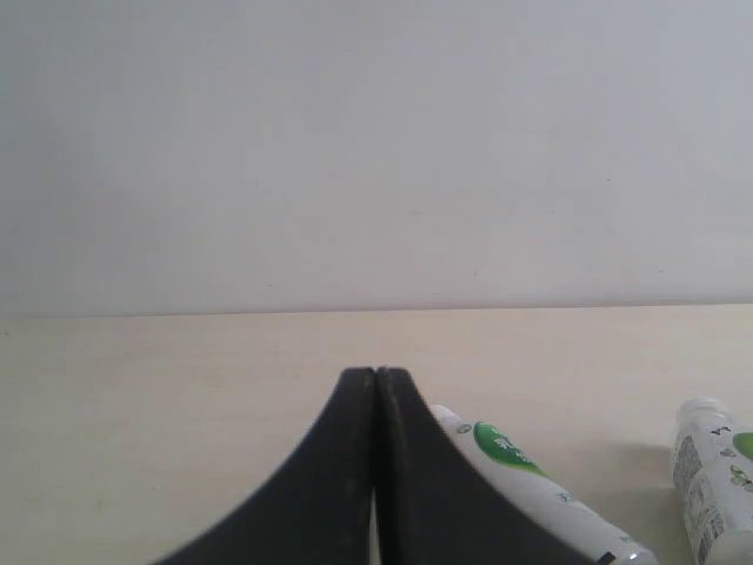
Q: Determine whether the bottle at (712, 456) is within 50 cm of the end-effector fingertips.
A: yep
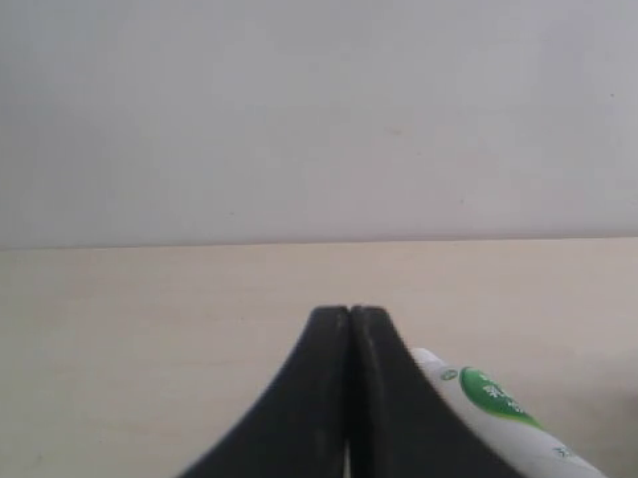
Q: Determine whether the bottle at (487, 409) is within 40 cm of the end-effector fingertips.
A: yep
